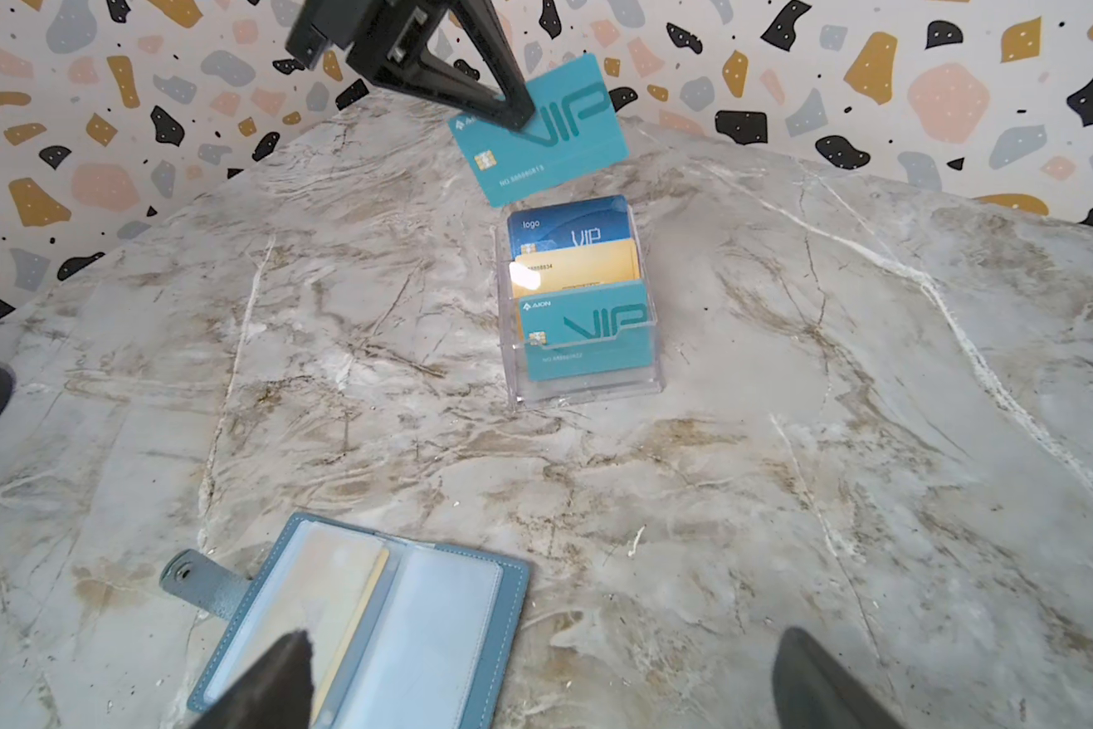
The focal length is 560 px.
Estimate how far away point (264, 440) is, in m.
0.394
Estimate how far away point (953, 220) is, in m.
0.446
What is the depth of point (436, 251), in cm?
51.2
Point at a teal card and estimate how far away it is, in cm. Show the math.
Position in the image: (569, 141)
Endpoints: (472, 167), (611, 103)
Size in pixels = √((611 - 472)² + (167 - 103)²) = 153 px
True size ≈ 8.0 cm
Depth = focal length × true size / size in pixels = 560 × 8.0 / 153 = 29.3 cm
